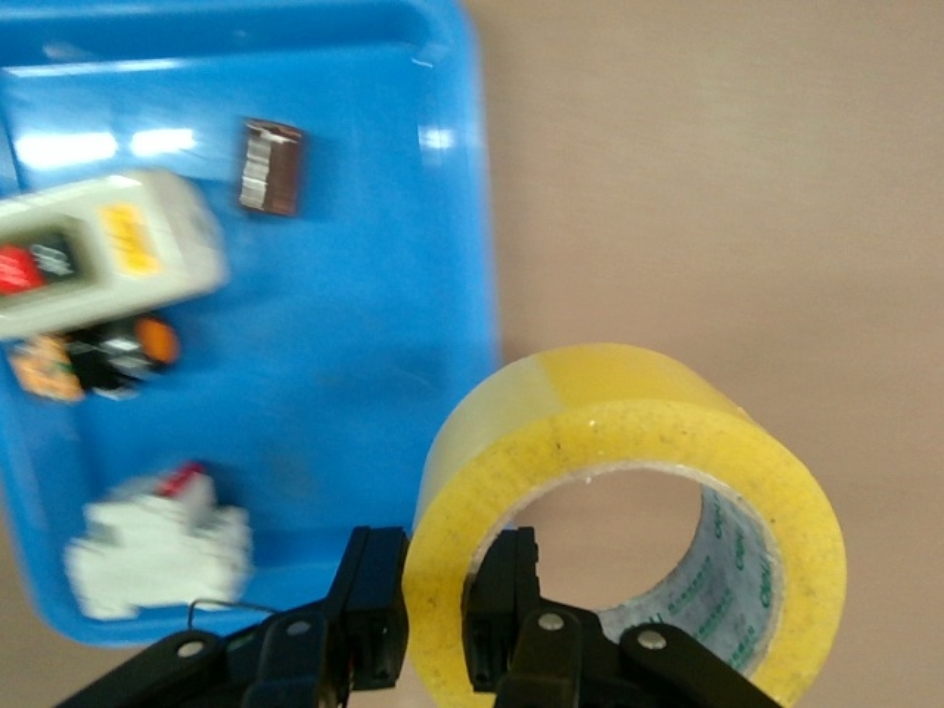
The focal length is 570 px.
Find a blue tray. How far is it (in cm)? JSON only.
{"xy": [319, 376], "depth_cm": 32.0}
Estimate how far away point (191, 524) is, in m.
0.306
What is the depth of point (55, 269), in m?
0.248
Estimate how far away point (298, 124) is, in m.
0.287
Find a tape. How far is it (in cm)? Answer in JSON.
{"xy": [568, 413], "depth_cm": 11.3}
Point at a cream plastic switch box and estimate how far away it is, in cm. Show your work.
Pixel: (112, 247)
Opposite edges: (88, 180), (116, 317)
Size in the image = √((116 − 88)² + (317 − 180)²) = 140 px
True size ≈ 6.0 cm
Depth = focal length × true size ÷ size in the image = 570 × 6.0 ÷ 140 = 24.4 cm
